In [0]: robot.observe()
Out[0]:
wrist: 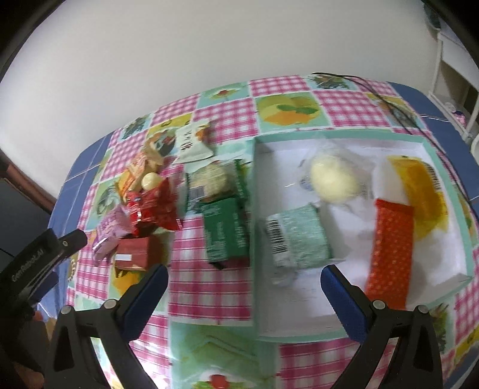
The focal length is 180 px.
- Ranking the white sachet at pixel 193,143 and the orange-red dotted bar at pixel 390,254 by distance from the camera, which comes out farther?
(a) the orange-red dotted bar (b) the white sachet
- b
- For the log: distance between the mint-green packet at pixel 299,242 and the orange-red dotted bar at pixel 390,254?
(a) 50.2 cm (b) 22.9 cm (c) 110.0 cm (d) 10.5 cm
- d
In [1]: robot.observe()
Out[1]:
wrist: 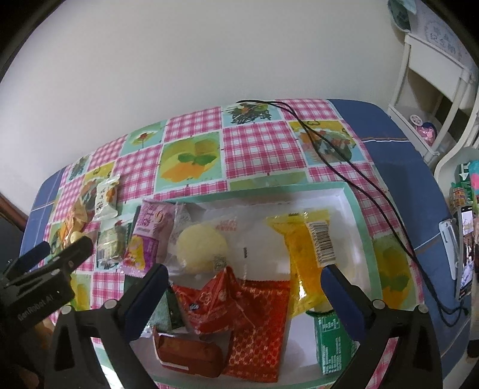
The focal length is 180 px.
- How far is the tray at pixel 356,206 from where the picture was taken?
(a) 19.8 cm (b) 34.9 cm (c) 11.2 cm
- a
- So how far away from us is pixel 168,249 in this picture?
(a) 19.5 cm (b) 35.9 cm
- a
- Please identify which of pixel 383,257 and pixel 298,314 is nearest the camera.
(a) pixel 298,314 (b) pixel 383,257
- a
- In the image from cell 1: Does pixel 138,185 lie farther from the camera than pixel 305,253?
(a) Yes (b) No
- a
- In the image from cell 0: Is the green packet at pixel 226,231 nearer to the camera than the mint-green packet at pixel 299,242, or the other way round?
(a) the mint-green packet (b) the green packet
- a
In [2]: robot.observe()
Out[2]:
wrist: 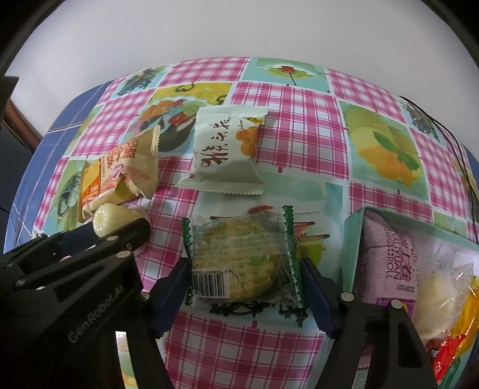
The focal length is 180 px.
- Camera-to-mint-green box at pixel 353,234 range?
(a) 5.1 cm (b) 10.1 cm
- b
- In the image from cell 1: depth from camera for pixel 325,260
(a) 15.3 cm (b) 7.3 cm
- a
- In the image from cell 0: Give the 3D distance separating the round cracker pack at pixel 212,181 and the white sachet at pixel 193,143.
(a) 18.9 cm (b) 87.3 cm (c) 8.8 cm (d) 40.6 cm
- c
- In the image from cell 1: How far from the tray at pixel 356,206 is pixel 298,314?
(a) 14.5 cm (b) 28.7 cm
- a
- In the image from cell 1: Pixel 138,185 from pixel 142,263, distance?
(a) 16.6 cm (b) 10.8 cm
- a
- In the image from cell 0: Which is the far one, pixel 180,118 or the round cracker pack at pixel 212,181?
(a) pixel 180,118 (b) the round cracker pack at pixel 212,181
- a
